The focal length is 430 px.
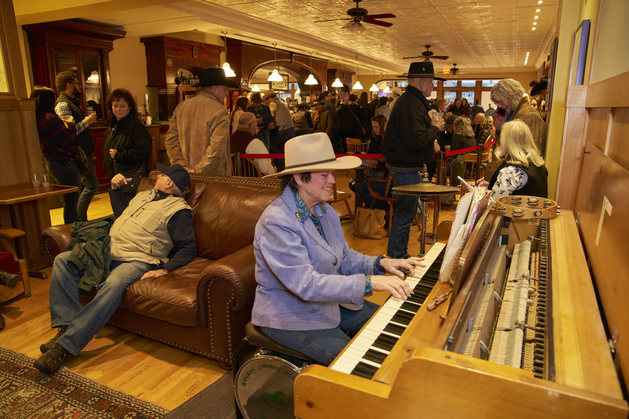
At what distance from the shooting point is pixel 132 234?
8.58 feet

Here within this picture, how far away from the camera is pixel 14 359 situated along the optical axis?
98.0 inches

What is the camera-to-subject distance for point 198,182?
3.11 metres

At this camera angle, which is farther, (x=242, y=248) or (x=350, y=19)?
(x=350, y=19)

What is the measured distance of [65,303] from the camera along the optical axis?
2.54 m

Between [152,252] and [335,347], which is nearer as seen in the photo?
[335,347]

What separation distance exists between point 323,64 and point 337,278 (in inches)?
497

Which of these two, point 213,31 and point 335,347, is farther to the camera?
point 213,31

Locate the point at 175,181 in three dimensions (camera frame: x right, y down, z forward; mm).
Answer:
(-914, -182, 2805)

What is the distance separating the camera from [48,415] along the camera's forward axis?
2041 millimetres

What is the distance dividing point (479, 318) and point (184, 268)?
6.71 ft

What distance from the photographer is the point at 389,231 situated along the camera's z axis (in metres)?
4.30

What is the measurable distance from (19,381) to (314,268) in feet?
6.02

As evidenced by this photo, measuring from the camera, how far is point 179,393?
2.20 m

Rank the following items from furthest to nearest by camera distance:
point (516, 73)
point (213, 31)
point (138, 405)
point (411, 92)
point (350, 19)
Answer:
point (516, 73) > point (213, 31) > point (350, 19) > point (411, 92) > point (138, 405)

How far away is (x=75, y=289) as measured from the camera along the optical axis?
2.59 metres

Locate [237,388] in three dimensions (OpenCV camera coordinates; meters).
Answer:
(-0.32, 0.73, 1.74)

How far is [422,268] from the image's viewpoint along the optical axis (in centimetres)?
180

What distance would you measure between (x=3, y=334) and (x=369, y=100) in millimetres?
17704

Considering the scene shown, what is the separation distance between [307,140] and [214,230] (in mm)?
1381

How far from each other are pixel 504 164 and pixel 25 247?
3.89m

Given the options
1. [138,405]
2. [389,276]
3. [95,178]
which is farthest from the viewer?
[95,178]

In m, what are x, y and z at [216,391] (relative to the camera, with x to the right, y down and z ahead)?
(-0.50, 0.94, 2.20)
